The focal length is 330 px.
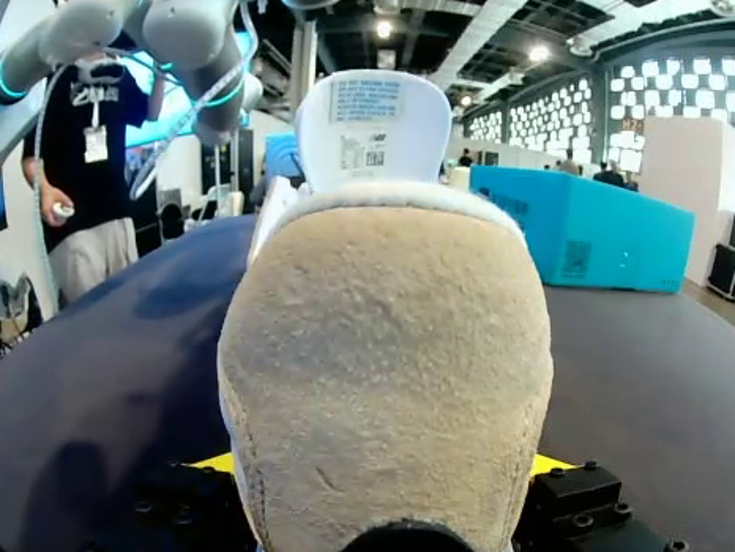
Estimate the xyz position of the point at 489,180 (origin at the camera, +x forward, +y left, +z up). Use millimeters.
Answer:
(556, -216, 178)

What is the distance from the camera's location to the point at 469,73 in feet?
20.574

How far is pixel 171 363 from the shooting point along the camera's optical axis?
20.9 cm

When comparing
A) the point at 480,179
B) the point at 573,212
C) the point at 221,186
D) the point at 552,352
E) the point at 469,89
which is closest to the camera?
the point at 552,352

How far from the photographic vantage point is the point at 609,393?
0.566 ft

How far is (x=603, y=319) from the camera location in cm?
28.1

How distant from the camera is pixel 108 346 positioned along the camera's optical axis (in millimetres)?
230

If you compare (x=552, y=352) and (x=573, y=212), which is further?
(x=573, y=212)

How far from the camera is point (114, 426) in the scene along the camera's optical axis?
142mm

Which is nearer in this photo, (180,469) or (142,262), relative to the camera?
(180,469)

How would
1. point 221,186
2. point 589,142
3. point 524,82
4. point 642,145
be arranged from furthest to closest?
1. point 524,82
2. point 589,142
3. point 642,145
4. point 221,186

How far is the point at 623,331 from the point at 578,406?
157 mm

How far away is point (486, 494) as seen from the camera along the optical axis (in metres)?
0.051

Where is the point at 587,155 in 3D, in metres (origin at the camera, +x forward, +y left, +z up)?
(5.206, -4.220, 2.567)

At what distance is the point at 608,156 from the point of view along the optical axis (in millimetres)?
4881

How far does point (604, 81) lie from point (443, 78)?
3483 millimetres

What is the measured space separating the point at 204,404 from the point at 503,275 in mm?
182

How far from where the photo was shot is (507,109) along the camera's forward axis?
6.477 m

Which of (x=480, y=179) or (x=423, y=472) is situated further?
(x=480, y=179)

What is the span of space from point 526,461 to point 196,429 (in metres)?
0.164

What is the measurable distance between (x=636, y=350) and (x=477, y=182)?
474mm

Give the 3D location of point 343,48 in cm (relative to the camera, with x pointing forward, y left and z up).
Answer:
(594.4, 58.4, 496.9)

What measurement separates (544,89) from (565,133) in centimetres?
118.3
